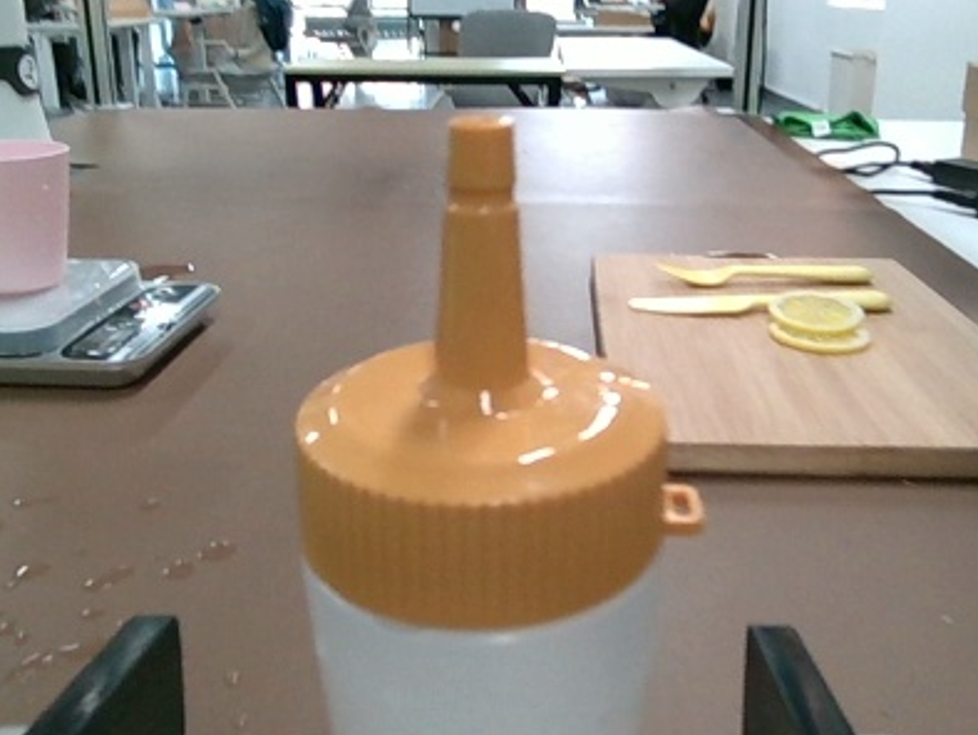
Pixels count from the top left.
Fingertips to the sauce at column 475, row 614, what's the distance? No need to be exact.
approximately 2 inches
